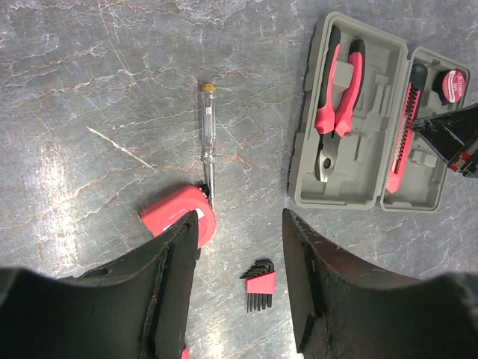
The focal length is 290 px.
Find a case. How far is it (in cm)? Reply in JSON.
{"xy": [355, 185], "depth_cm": 36.4}
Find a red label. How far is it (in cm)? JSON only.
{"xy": [453, 85], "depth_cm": 38.3}
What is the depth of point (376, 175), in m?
0.358
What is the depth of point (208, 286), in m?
0.319
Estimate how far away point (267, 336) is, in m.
0.364
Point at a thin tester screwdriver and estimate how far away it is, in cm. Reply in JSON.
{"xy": [208, 91], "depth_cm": 26.8}
